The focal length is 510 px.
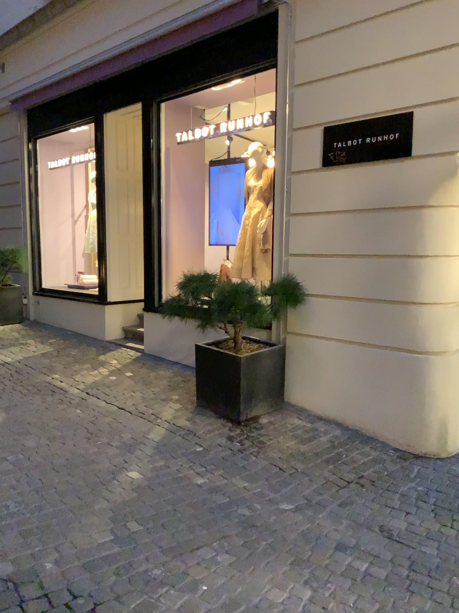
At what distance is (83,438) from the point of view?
3.81 m

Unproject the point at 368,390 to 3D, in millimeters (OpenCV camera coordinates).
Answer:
(1183, 766, 4289)

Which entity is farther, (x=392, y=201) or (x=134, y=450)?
(x=392, y=201)

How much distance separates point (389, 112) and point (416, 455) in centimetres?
269

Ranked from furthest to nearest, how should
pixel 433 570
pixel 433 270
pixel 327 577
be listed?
pixel 433 270 → pixel 433 570 → pixel 327 577

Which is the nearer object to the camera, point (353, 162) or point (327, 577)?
point (327, 577)

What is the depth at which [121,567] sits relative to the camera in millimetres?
2305

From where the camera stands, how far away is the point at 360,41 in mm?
4133

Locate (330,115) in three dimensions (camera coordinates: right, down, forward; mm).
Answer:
(878, -1598, 4383)

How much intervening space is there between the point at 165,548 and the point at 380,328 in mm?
2518

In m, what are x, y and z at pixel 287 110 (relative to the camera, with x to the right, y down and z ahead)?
(0.54, -1.75, 4.68)

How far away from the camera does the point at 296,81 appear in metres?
4.61

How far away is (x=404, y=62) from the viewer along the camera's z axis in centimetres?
389

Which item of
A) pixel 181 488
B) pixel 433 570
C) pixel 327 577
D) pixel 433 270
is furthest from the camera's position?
pixel 433 270

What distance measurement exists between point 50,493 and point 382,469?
2260 mm

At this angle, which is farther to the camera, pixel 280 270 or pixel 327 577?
pixel 280 270

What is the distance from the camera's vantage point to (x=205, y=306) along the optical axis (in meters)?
4.19

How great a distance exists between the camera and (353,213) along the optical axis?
14.1ft

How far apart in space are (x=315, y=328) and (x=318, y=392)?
0.60m

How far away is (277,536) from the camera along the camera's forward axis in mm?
2701

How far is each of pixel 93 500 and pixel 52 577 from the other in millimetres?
689

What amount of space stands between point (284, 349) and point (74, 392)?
207 cm

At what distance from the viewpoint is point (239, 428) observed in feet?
13.9
